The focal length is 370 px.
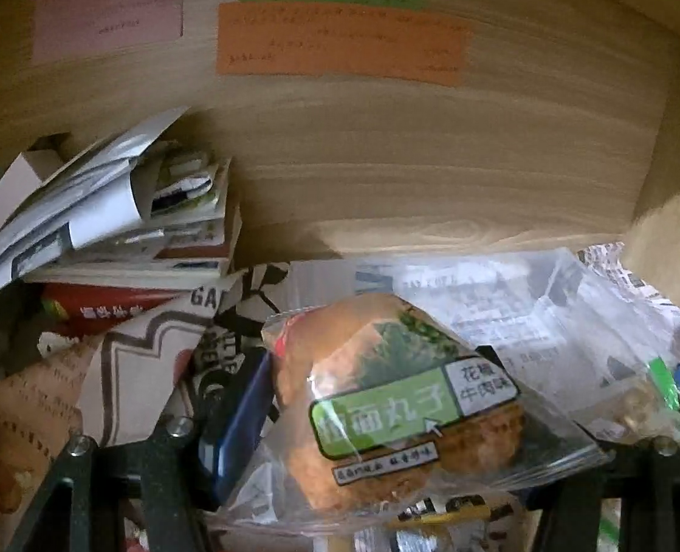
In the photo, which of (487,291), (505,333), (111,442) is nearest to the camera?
(111,442)

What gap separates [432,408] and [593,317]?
0.372 m

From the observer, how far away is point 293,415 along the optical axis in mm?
84

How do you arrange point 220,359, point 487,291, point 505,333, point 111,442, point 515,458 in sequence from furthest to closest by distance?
point 487,291, point 505,333, point 220,359, point 111,442, point 515,458

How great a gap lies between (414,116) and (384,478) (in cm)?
30.0

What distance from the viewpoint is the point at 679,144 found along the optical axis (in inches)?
11.80

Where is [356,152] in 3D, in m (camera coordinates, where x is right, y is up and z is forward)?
(0.013, 0.108, 0.315)

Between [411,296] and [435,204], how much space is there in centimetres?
9.6

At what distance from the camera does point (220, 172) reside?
0.265 m

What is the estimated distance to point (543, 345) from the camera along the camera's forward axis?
0.310 meters

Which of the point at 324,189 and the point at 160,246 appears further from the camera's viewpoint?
the point at 324,189

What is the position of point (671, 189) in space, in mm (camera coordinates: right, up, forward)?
(423, 106, 327)

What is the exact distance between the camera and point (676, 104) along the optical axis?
28.7 cm

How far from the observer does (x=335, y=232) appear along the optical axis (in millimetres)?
360

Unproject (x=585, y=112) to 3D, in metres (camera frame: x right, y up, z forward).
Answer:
(0.264, 0.177, 0.312)

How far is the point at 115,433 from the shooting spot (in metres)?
0.204

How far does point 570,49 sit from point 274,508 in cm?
41.8

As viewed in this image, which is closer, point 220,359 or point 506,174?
point 220,359

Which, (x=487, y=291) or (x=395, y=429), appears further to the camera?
(x=487, y=291)

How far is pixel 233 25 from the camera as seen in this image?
0.233 m

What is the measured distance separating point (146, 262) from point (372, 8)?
254mm

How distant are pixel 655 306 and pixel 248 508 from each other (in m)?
0.518

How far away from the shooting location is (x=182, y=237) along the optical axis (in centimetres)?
22.0
